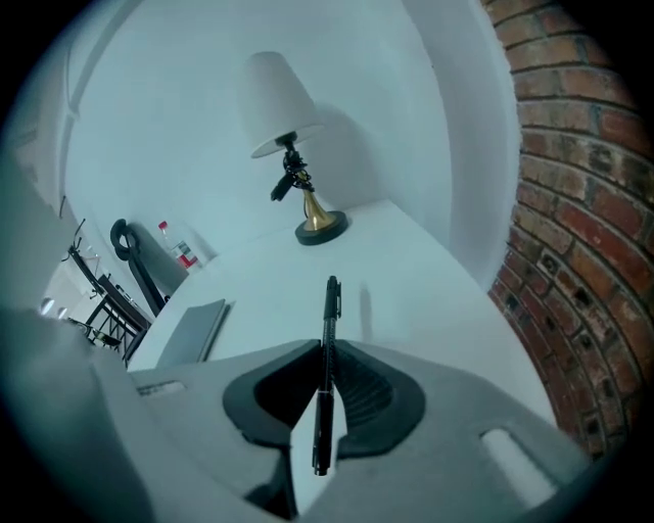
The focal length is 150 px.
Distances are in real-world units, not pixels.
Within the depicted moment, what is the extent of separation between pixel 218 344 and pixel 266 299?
107 mm

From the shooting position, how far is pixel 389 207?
0.36m

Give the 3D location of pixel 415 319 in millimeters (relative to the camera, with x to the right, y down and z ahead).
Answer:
(90, 58, 141)

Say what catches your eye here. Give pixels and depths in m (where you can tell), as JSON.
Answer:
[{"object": "notebook", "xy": [193, 331], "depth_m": 0.217}, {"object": "black pen", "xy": [329, 358]}]

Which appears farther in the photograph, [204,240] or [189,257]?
[204,240]

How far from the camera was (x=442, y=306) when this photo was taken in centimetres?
13.7

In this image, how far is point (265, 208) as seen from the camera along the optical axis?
0.45 metres

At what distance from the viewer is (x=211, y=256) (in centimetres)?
56.9

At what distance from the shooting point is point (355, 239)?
0.30 m

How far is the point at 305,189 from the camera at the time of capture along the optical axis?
30.8cm

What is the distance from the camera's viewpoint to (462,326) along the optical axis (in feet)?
0.38

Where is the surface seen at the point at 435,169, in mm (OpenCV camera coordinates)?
(245, -212, 275)

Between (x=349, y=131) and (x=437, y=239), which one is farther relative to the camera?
(x=437, y=239)

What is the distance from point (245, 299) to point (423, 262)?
0.985 ft

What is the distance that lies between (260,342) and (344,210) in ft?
1.26

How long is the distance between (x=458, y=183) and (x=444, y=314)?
0.953ft

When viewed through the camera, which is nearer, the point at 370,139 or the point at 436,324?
the point at 436,324

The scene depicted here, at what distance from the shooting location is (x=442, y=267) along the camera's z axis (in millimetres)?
175
